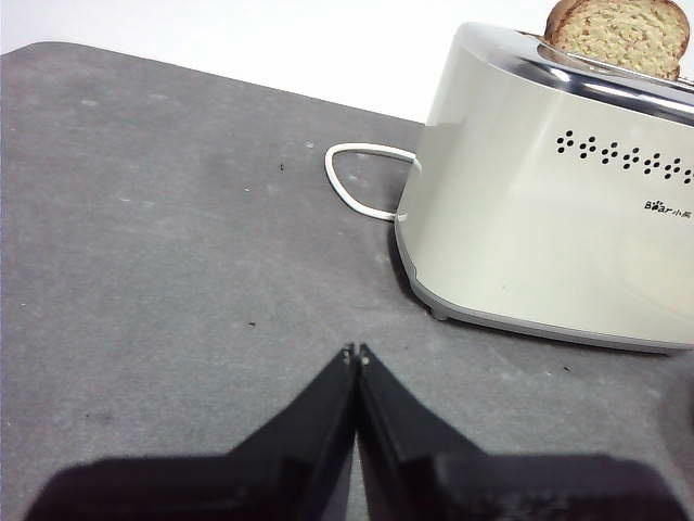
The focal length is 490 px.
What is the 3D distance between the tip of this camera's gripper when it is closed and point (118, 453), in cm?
15.5

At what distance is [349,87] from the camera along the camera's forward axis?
0.767 metres

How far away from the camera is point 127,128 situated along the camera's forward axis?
0.509 metres

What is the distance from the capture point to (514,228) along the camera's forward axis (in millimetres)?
304

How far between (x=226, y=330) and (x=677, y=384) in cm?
32.8

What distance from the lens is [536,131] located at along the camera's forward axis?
0.272m

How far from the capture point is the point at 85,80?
59.3 cm

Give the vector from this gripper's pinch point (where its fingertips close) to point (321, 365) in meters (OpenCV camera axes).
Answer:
(-0.020, 0.036, 0.166)

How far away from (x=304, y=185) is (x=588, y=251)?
0.919 ft

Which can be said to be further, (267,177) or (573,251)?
(267,177)

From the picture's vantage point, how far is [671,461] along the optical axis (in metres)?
0.302

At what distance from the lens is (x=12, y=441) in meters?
0.219

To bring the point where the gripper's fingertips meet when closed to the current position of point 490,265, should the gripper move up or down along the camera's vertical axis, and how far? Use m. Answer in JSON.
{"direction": "up", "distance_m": 0.024}

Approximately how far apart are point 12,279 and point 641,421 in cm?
40.6

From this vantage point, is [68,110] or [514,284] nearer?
[514,284]

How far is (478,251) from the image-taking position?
31.7 cm

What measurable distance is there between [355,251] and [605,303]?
0.191 meters

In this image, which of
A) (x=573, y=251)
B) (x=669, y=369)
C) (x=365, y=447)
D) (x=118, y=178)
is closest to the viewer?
(x=365, y=447)

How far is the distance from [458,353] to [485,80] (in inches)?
6.91

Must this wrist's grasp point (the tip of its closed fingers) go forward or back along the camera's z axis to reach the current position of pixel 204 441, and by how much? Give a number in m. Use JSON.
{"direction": "forward", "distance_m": 0.108}

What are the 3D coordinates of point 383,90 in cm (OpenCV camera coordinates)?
(4.4, -26.7, 77.4)

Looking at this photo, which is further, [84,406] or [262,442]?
[84,406]

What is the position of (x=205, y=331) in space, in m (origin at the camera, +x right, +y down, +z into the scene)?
(-0.091, 0.043, 0.300)

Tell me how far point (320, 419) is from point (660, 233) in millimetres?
295

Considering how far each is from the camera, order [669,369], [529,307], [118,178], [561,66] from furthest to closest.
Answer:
[118,178], [669,369], [529,307], [561,66]

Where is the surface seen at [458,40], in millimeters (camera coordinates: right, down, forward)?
(70, -150, 337)

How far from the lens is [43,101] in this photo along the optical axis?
51.8 centimetres
